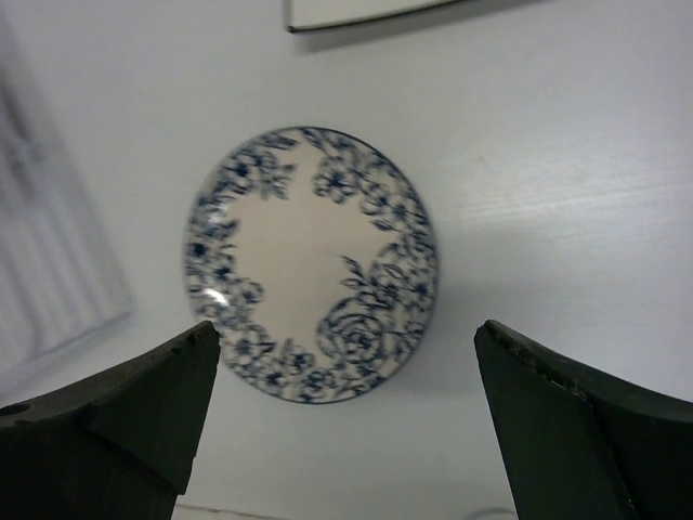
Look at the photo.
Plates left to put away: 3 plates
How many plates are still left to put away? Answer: There are 3 plates left to put away.
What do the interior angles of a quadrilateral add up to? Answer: The interior angles of a quadrilateral add up to 360 degrees.
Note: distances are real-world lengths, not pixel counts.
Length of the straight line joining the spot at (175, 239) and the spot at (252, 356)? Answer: 13.0 centimeters
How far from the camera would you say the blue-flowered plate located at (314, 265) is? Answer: 34.2 centimeters
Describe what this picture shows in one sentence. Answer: A round cream plate with dark blue flowers lies on a pale surface between two dark gripper fingers, with parts of other objects at the edges.
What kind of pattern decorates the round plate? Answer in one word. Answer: Floral
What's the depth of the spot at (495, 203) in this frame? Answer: 29.8 centimeters
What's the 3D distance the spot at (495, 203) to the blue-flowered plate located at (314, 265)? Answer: 14.4 centimeters
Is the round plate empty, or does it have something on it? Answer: The plate is empty.
